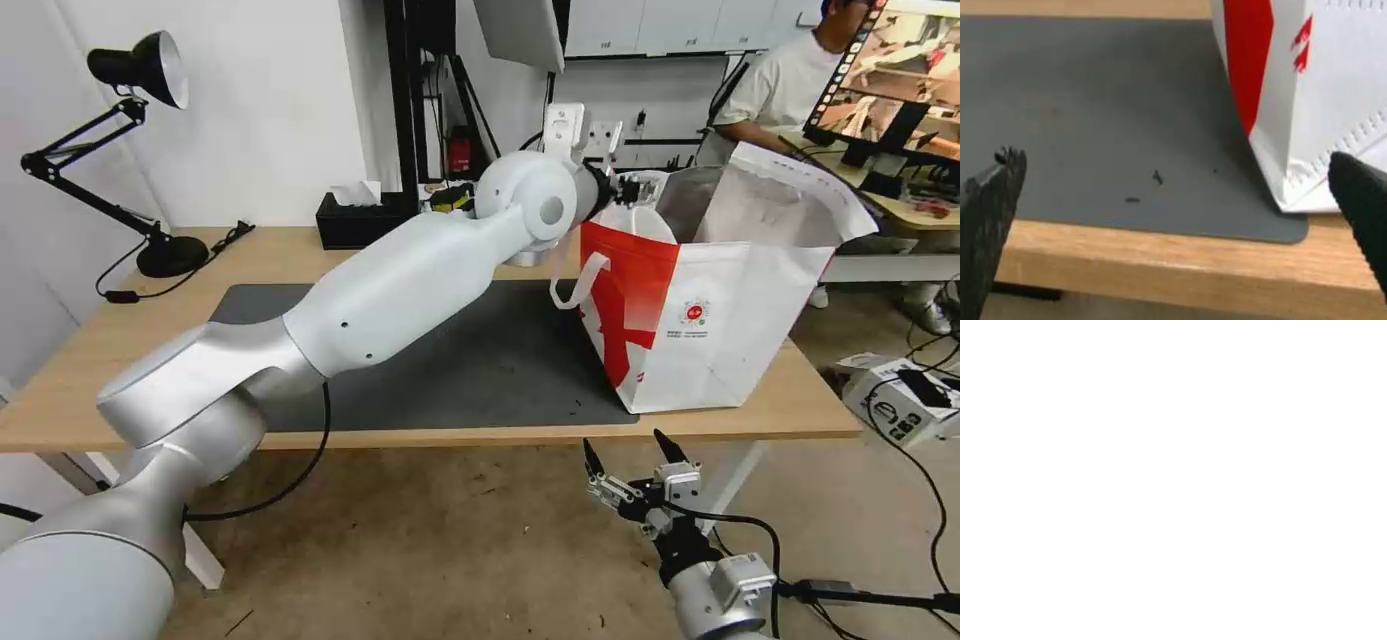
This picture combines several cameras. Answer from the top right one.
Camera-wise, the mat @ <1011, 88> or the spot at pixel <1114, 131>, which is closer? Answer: the spot at pixel <1114, 131>
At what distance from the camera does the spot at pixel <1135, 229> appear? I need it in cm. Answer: 22.9 cm
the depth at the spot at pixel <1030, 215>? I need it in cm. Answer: 23.6 cm
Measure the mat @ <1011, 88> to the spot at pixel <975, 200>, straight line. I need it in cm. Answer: 31.6 cm
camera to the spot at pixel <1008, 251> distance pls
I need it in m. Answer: 0.218 m
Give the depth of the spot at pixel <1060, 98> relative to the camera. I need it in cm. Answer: 35.9 cm
